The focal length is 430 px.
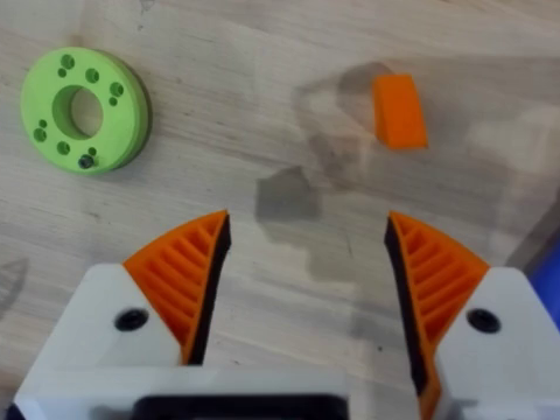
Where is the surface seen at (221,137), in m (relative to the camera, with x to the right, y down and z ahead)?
(-0.043, -0.054, 0.314)

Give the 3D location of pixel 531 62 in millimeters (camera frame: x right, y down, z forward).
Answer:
(167, -98, 275)

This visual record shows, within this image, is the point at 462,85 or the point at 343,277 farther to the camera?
the point at 343,277

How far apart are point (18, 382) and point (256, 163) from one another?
29.8cm

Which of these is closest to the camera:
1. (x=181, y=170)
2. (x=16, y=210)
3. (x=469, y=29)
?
(x=469, y=29)

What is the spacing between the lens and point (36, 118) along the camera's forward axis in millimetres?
307

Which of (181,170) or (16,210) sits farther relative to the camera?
(16,210)

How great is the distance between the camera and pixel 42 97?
0.303 metres

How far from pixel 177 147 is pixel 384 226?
6.47 inches

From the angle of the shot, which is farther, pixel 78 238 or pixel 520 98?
pixel 78 238

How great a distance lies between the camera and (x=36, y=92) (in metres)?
0.302

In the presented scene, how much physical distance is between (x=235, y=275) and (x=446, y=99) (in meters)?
0.204

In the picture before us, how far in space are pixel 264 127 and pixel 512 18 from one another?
179mm

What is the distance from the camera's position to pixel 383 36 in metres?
0.283

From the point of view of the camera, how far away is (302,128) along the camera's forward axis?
1.000 feet

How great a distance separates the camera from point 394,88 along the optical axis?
23.9cm

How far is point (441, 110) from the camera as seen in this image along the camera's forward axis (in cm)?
29.0

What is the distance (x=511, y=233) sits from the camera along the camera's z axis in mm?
305

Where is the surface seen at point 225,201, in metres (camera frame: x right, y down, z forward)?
(-0.041, -0.007, 0.325)

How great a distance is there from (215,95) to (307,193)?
0.097 metres

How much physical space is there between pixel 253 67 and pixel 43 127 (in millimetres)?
156

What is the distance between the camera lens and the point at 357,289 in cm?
33.0

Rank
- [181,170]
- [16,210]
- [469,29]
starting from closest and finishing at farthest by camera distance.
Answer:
[469,29] → [181,170] → [16,210]
